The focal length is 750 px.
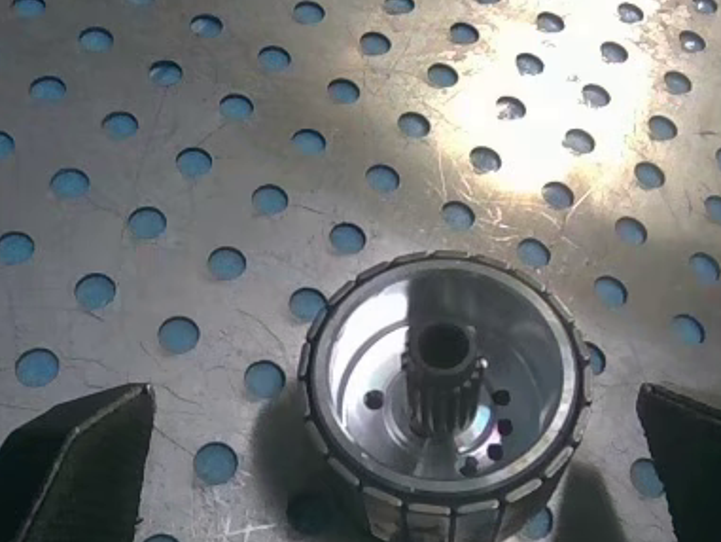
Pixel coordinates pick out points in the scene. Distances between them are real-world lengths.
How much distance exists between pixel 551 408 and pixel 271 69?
3.45 inches

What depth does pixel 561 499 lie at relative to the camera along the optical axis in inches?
4.39

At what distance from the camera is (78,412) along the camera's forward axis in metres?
0.089

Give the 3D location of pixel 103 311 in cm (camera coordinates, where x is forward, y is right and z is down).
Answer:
(11.3, -4.0, 0.6)

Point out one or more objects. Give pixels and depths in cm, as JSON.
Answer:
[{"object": "metal roller", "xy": [445, 423], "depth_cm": 9.4}]

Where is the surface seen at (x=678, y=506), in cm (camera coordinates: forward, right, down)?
(9.0, 3.9, 2.9)

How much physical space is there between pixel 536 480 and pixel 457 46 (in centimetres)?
10.2

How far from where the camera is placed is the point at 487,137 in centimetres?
14.9

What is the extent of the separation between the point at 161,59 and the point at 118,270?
47mm

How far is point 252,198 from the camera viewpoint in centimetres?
13.0

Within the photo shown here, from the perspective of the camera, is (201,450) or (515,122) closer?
(201,450)

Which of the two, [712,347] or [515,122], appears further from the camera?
[515,122]

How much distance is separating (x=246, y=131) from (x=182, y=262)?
0.099ft

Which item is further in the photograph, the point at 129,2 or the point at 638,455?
the point at 129,2

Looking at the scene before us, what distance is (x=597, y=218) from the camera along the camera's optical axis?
14.4cm

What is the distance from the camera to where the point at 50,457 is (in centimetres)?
7.4

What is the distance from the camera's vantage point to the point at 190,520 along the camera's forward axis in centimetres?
10.0

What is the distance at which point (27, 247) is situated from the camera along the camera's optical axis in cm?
11.8
